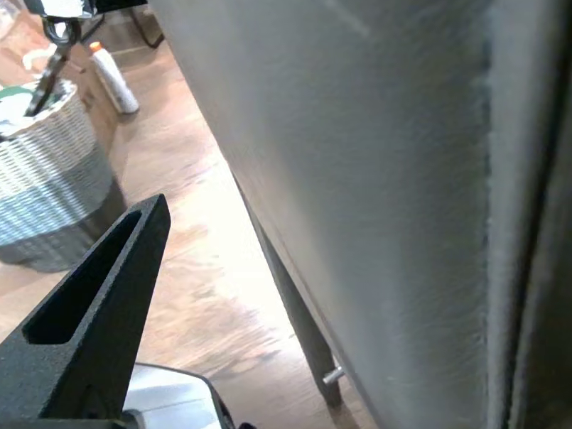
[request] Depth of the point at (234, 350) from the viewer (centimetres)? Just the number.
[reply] 88.1
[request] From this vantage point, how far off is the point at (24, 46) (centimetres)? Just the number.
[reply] 128.1
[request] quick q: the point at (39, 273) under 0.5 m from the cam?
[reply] No.
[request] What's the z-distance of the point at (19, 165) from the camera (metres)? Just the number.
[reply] 0.956
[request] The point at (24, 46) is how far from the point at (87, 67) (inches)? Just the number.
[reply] 14.1
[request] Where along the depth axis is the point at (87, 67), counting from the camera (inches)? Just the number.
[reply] 64.3
